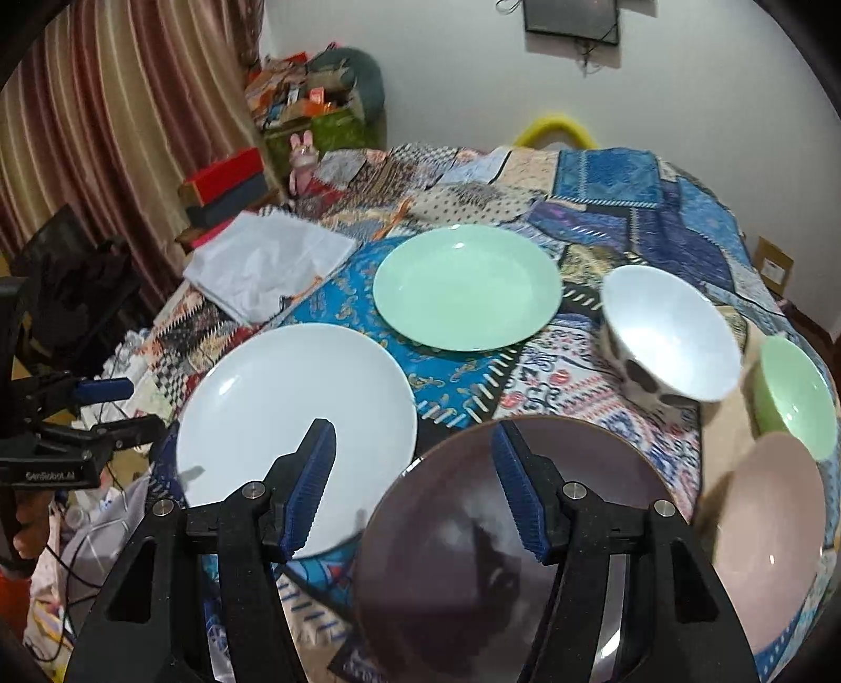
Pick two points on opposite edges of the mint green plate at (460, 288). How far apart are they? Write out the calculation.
True span ≈ 18.0 cm
Edge pixels: (372, 287), (562, 287)
Span in the image = 562 - 372 = 190 px
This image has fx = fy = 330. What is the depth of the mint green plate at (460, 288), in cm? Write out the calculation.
Distance = focal length · true span / span in the image = 330 · 18.0 / 190 = 31.3 cm
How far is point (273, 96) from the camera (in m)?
1.183
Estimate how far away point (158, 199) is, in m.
1.009
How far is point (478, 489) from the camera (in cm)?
16.8
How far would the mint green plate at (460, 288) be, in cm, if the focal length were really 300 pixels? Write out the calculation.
Distance = focal length · true span / span in the image = 300 · 18.0 / 190 = 28.4 cm
